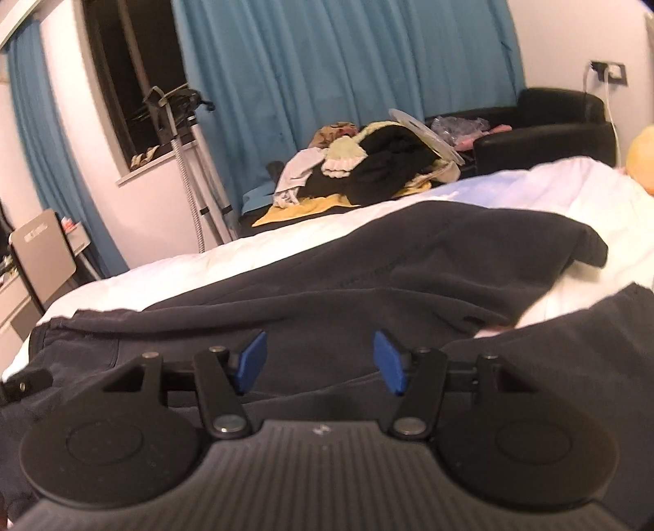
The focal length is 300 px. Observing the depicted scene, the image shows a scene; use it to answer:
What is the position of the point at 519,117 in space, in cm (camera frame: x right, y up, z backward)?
(102.4, 77.0, -122.2)

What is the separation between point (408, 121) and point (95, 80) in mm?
1763

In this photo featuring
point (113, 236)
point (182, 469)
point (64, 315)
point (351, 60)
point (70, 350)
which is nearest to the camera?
point (182, 469)

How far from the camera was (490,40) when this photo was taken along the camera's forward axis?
1101 millimetres

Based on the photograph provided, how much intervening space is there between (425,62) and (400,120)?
49.5cm

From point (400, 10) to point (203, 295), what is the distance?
4.918 ft

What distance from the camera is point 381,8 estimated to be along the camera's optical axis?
3.437ft

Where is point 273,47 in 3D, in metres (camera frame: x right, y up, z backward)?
(-0.235, 1.015, -1.153)

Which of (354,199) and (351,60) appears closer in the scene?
(354,199)

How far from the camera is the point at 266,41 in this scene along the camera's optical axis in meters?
1.134

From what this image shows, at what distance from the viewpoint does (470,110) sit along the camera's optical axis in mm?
1323

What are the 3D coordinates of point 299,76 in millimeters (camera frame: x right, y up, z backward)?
(-114, 872, -1230)

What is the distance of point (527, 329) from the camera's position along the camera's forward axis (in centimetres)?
19.7

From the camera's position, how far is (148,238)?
165.0 cm

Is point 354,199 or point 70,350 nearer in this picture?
point 70,350

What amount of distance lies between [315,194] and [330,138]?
334mm

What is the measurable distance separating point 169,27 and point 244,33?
1.651 feet

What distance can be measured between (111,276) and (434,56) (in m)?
2.269

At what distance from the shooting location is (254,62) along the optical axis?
1186 millimetres

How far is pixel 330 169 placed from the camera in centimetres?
104.2

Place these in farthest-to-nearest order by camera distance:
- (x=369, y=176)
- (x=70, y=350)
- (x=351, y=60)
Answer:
(x=351, y=60), (x=369, y=176), (x=70, y=350)

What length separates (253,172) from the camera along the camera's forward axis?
4.727 feet
